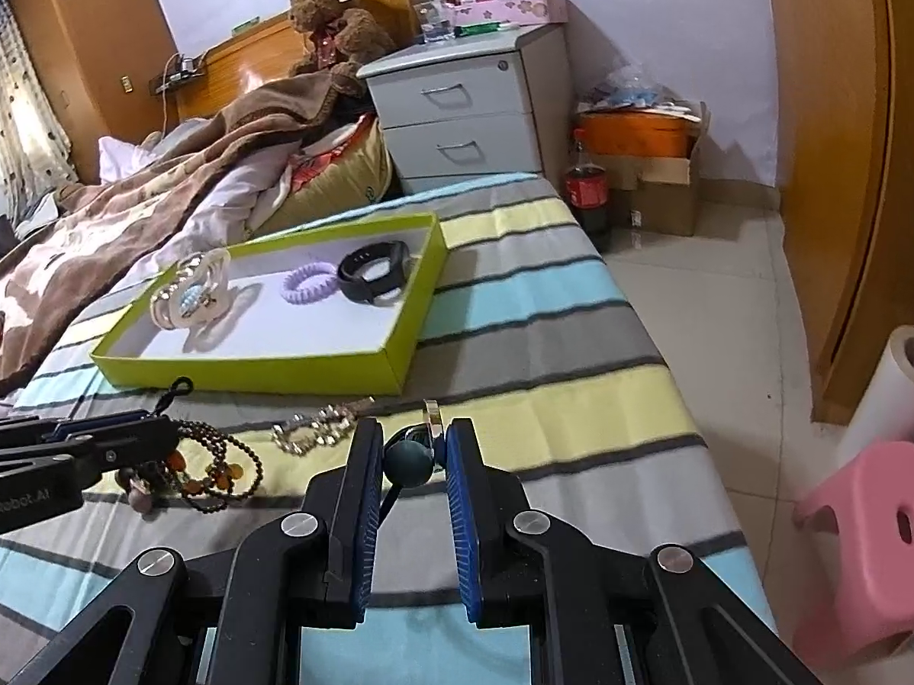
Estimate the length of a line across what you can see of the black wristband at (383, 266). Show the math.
Actual size ≈ 5.4 cm
Edge pixels: (341, 288), (409, 254)
Size in the image = √((409 − 341)² + (288 − 254)²) = 76 px
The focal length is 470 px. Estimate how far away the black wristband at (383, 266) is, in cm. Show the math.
Distance from the camera = focal length × actual size ÷ size in the image = 470 × 5.4 ÷ 76 = 33.4 cm
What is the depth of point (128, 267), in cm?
73.6
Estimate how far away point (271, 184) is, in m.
0.987
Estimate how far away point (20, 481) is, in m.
0.103
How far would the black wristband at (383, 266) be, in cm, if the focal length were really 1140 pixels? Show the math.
Distance from the camera = focal length × actual size ÷ size in the image = 1140 × 5.4 ÷ 76 = 81.0 cm
